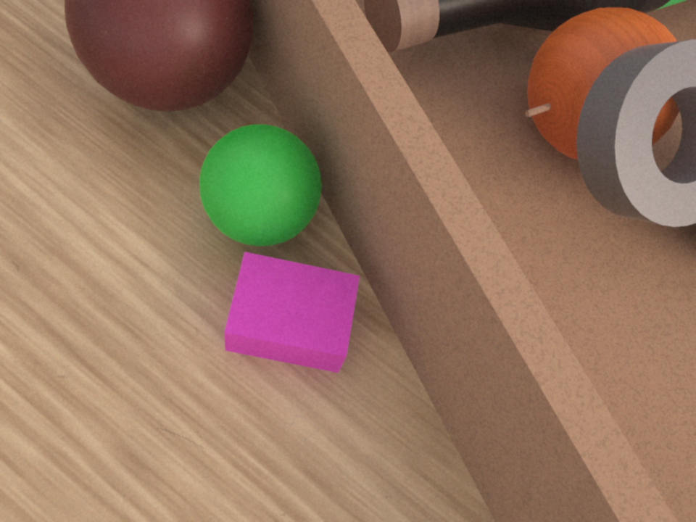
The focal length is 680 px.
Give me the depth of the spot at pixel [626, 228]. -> The depth is 279 mm.
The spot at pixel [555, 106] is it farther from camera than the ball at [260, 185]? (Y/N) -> Y
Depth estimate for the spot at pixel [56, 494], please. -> Roughly 209 mm from the viewpoint.
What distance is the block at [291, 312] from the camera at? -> 224 mm, roughly.
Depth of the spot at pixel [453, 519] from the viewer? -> Depth: 224 mm.
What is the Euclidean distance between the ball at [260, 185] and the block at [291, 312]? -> Looks like 43 mm.
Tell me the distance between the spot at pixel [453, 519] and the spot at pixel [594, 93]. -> Straight line: 150 mm.
